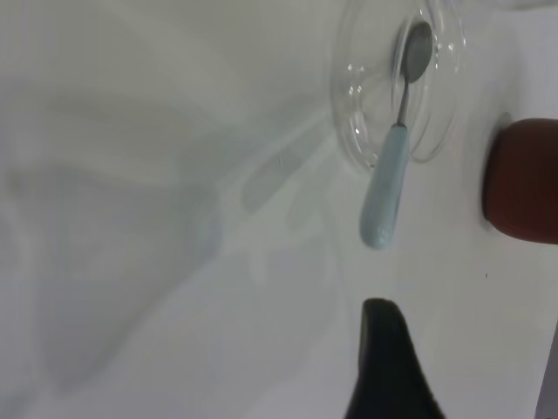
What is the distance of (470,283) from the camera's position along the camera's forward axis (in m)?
0.416

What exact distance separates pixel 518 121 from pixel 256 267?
11.47 inches

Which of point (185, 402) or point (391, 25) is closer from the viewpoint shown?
point (185, 402)

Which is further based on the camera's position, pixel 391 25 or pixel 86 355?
pixel 391 25

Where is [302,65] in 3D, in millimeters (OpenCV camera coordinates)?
(6, -56, 198)

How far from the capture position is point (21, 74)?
0.120 m

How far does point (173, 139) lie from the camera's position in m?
0.157

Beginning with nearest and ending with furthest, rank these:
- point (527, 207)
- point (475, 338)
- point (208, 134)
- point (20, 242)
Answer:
point (20, 242) < point (208, 134) < point (527, 207) < point (475, 338)

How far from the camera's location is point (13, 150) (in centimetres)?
12.2

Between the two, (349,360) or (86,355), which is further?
(349,360)

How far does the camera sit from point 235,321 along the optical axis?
19.6cm

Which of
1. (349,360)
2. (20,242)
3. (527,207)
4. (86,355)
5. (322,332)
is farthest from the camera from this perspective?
(527,207)

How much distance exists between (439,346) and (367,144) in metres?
0.200

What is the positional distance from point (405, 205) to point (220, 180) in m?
0.148

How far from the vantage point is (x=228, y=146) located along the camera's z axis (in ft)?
0.577

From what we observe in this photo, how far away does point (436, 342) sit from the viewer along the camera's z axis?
0.377m

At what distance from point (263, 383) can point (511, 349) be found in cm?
45.3

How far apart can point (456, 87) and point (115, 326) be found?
0.249 m

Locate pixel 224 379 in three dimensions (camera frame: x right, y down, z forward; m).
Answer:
(-0.022, 0.060, 0.197)

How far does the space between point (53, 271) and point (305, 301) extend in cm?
11.9

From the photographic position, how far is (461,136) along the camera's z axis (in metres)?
0.341

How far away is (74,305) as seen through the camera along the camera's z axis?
0.141 meters

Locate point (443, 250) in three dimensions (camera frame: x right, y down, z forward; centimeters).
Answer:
(10.5, 2.3, 35.4)
